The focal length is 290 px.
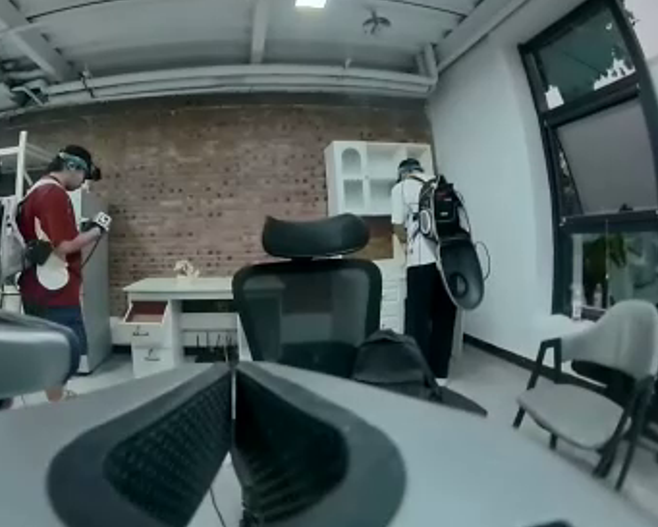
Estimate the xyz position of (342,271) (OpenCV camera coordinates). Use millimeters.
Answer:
(47, 27, 1034)

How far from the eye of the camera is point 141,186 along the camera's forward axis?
2131 millimetres

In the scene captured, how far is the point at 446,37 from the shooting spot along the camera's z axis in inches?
89.85

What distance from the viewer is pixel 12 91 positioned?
1.270 meters

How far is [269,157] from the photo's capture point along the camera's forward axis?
8.130ft

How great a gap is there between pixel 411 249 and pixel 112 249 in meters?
2.436

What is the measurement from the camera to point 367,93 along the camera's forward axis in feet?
8.926

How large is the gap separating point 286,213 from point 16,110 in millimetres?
2933

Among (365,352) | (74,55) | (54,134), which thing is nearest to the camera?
(365,352)

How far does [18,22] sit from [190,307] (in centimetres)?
273.9

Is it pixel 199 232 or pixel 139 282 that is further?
pixel 199 232

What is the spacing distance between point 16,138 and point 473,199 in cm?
449.1

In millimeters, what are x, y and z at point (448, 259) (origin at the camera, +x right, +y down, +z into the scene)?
(762, -13, 1917)

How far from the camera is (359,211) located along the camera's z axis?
2521mm

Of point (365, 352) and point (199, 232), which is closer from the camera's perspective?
point (365, 352)

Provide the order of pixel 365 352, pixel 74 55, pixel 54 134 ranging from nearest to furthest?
pixel 365 352 → pixel 74 55 → pixel 54 134

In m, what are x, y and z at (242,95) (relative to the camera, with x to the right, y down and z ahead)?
(-0.733, -1.558, 2.336)

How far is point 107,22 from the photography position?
1296mm

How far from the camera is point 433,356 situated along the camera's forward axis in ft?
6.840

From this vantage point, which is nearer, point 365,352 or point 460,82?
point 365,352

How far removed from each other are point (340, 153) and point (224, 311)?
5.554 ft

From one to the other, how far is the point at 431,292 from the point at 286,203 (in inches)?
54.94

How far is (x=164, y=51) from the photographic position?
6.101 feet
